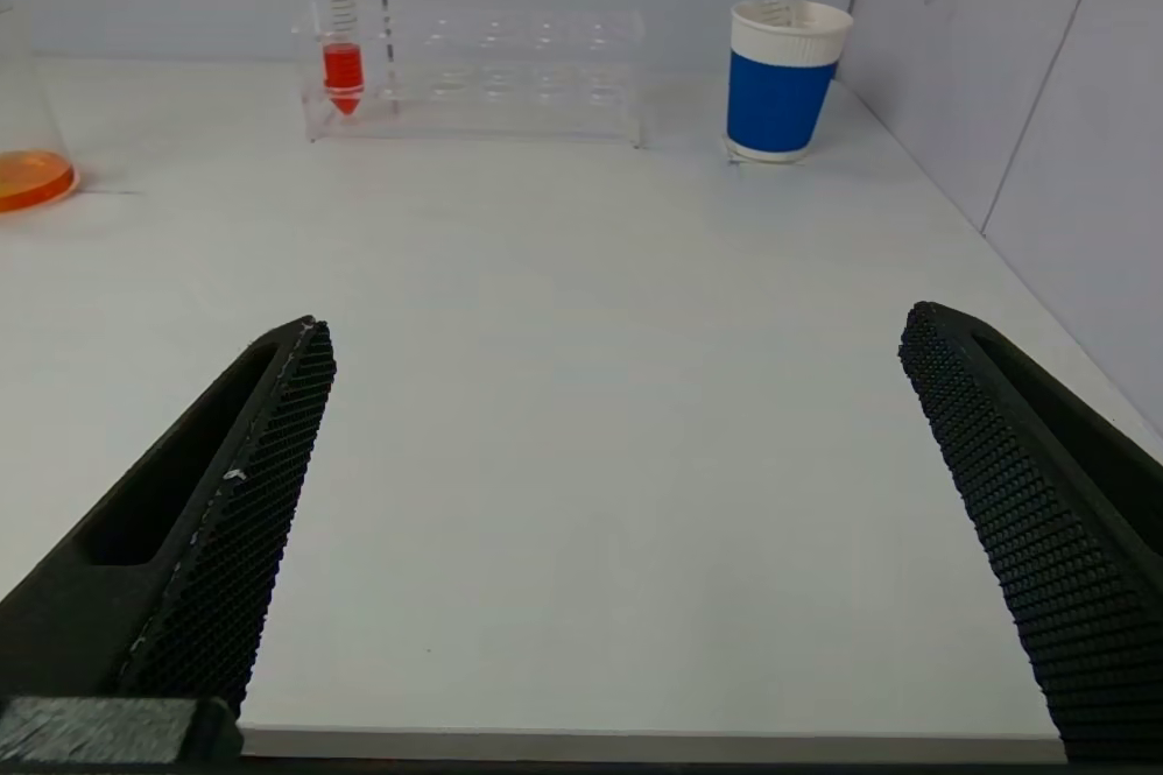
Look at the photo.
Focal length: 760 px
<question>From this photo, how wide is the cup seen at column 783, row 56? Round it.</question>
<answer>Around 6 cm, I'd say.</answer>
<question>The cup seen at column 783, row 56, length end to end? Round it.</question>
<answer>I make the cup seen at column 783, row 56 about 11 cm.</answer>
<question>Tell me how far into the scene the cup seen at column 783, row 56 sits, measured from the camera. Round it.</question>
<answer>Approximately 47 cm.</answer>
